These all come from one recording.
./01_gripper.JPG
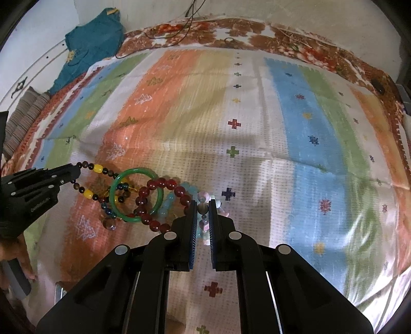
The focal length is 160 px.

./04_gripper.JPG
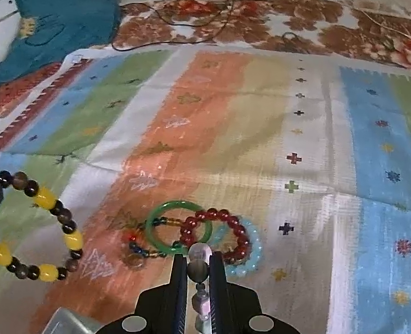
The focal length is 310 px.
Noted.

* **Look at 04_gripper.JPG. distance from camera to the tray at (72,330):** 22 cm
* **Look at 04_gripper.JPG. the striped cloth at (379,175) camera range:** 36 cm
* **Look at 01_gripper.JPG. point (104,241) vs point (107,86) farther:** Point (107,86)
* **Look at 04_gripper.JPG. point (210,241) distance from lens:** 32 cm
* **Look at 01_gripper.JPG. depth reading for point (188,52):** 39 cm
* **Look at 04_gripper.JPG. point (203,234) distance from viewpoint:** 33 cm
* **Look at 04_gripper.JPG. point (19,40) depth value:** 83 cm
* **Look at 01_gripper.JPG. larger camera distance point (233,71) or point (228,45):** Point (228,45)
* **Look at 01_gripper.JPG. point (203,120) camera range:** 24 cm
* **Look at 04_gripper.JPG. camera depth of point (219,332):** 7 cm
